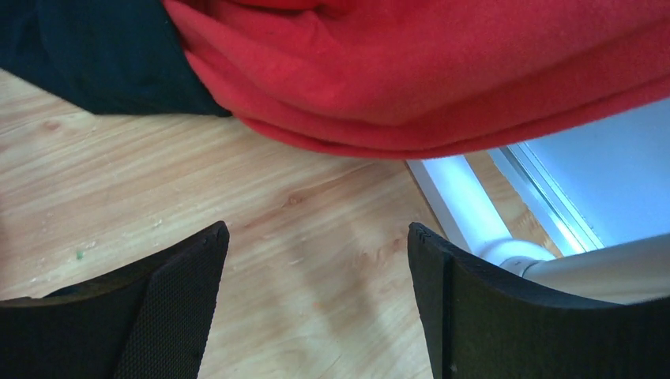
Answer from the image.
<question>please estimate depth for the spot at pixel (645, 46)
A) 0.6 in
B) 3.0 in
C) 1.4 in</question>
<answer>B</answer>
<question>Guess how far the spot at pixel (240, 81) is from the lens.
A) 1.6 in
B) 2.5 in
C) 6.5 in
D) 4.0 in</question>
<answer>C</answer>
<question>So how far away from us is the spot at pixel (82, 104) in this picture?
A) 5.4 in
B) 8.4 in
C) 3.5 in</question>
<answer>B</answer>
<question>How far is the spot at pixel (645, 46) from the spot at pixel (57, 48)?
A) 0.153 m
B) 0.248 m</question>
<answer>B</answer>
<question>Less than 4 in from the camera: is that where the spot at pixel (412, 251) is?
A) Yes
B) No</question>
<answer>B</answer>
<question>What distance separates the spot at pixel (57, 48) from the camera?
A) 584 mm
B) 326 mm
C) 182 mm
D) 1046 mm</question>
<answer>C</answer>
